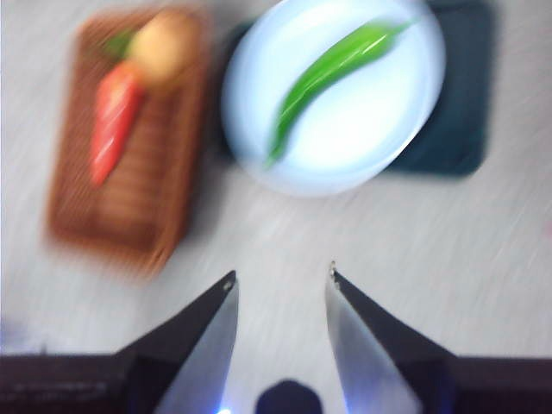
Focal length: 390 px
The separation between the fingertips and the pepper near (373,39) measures 27.9 cm.
